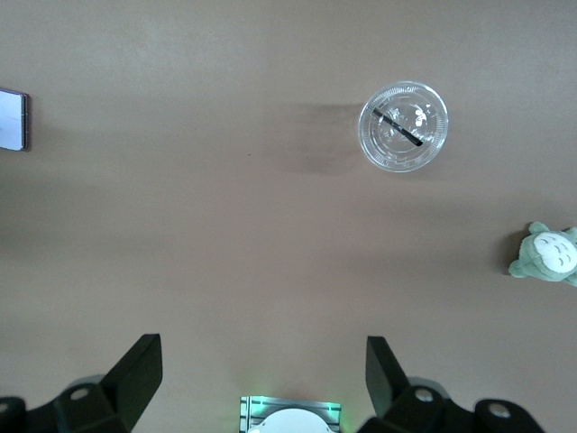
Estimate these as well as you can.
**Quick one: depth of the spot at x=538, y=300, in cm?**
59.1

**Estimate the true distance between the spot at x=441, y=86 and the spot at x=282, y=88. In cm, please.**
22.8

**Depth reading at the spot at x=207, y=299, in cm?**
61.3

